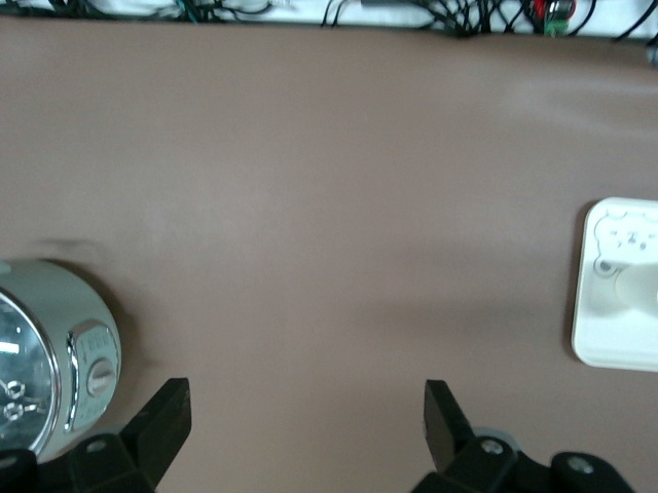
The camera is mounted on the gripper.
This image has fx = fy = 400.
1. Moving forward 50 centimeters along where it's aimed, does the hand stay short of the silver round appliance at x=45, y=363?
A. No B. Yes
A.
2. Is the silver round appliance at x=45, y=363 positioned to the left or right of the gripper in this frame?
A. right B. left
B.
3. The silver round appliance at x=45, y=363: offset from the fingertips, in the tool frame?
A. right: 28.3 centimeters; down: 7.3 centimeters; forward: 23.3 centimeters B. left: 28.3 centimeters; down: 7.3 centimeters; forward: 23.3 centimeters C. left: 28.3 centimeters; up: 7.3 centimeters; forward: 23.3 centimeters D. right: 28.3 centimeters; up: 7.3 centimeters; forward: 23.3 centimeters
B.
